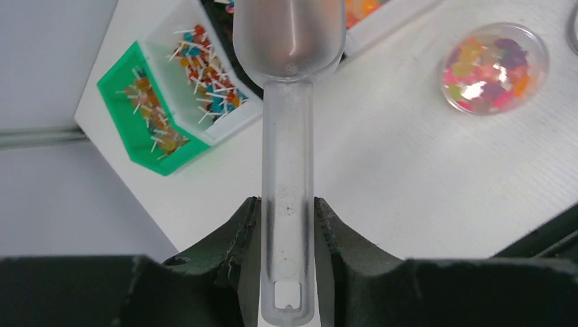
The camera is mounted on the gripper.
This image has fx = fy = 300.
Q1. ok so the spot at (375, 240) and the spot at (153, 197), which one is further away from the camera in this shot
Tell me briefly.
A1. The spot at (153, 197) lies farther out.

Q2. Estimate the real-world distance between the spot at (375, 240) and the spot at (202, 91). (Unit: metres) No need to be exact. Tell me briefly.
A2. Best guess: 0.34 meters.

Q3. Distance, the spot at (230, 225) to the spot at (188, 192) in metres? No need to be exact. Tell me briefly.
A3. Roughly 0.48 meters in a straight line.

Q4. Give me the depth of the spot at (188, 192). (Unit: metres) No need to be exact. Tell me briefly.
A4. 0.54 meters or so.

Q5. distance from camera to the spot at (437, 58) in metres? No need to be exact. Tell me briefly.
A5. It's roughly 0.34 meters from the lens.

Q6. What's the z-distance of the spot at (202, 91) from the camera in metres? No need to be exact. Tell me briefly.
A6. Its depth is about 0.46 meters.

